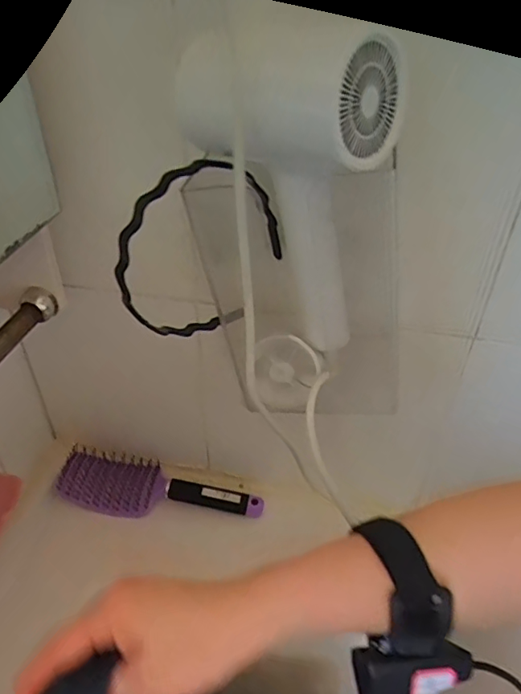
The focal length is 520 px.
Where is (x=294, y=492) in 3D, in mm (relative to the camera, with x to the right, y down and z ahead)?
(42, 178, 637)

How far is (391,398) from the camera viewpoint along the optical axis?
55.2 cm

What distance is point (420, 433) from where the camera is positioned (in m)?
0.57

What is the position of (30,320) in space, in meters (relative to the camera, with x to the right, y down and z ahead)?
(-0.194, -0.023, 0.440)

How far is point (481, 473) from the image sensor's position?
0.58 meters

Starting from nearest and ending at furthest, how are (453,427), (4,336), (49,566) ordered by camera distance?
(4,336) < (453,427) < (49,566)

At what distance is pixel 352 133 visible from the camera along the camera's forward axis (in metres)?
0.28

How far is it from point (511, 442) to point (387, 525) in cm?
27.2

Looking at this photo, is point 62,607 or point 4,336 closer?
point 4,336

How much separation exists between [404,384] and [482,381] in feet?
0.24

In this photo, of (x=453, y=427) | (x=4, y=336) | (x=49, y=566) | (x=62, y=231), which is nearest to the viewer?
(x=4, y=336)

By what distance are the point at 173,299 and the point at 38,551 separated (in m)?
0.35

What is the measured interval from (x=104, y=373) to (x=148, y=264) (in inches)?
7.09

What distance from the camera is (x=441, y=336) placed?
18.41 inches

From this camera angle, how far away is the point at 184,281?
48.1 centimetres

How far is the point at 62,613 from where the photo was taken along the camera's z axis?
60.6cm

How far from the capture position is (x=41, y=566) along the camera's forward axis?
23.98 inches

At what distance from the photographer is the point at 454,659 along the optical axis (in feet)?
1.09

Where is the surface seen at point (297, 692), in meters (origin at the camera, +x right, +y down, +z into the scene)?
(0.036, 0.342, 0.517)

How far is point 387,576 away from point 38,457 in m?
0.52

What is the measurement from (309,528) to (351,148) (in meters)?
0.50

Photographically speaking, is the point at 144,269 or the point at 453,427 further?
the point at 453,427

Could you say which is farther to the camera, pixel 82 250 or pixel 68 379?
pixel 68 379
